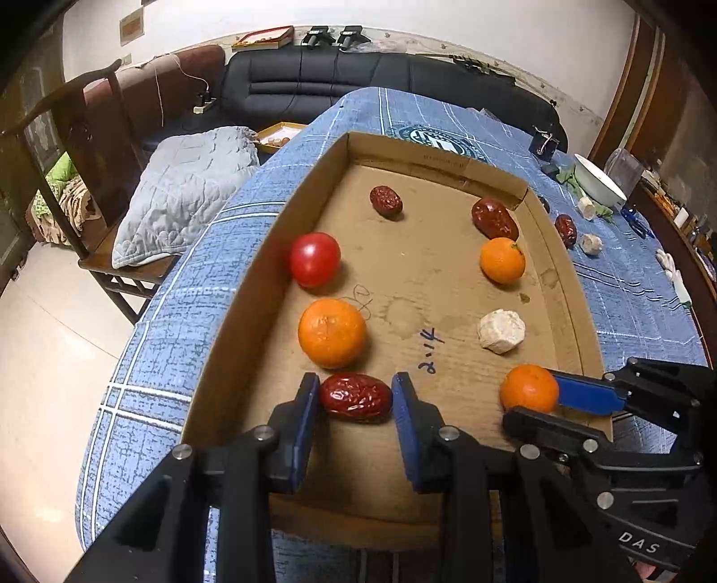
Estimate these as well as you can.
Q: What distance is the spot at x=461, y=273 from the camera at? Report lengths in inches.
A: approximately 7.2 inches
Q: Estimate the true distance between the spot at x=374, y=489 and the spot at x=465, y=141. Report lengths in inches.
A: approximately 18.8 inches
Q: Need depth of the spot at x=465, y=141 from the camera. Report lengths in inches.
A: approximately 14.5 inches
Q: hey which is further back, the spot at x=315, y=545 or the spot at x=535, y=448
A: the spot at x=315, y=545
Q: If you measured straight from the spot at x=461, y=273 to the spot at x=233, y=205 with a ruler, what would you get? Report lengths in inches.
A: approximately 7.3 inches
